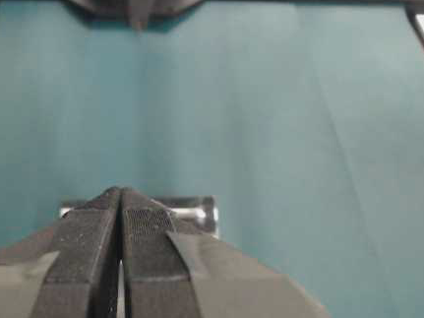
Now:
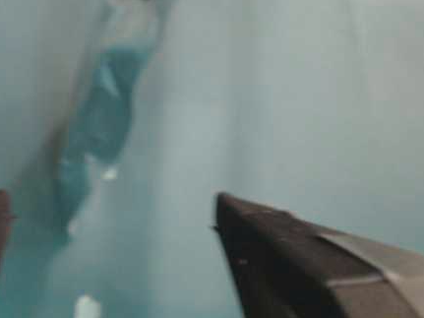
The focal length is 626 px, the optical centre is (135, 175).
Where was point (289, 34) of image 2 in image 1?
[276, 151]
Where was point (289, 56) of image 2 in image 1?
[279, 170]
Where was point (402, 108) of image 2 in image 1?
[391, 198]
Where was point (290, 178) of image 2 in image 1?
[295, 281]
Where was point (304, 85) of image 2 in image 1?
[296, 193]
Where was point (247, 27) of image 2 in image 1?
[237, 151]
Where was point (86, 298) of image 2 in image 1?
out of view
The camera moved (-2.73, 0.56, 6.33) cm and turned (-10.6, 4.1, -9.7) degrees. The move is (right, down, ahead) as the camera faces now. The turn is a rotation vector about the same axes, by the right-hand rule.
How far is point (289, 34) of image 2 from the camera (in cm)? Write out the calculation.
In image 1: (276, 151)
Lens distortion: small
Corrected for the turn = (276, 151) rotated by (10.6, -4.1, 9.7) degrees = (244, 55)
Parallax in x = 244 - 289 = -45 px
Pixels from centre = 244 - 135 = 109 px
Depth = (focal length × move right - pixels from centre × move ahead) / parallax = (626 × (-2.73) - 109 × 6.33) / (-45) = (-1708.98 - 689.97) / (-45) = -2398.95 / (-45) = 53.3 cm
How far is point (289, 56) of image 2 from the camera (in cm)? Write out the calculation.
In image 1: (279, 170)
Lens distortion: small
Corrected for the turn = (279, 170) rotated by (10.6, -4.1, 9.7) degrees = (243, 75)
Parallax in x = 243 - 289 = -46 px
Pixels from centre = 243 - 135 = 108 px
Depth = (focal length × move right - pixels from centre × move ahead) / parallax = (626 × (-2.73) - 108 × 6.33) / (-46) = (-1708.98 - 683.64) / (-46) = -2392.62 / (-46) = 52.0 cm
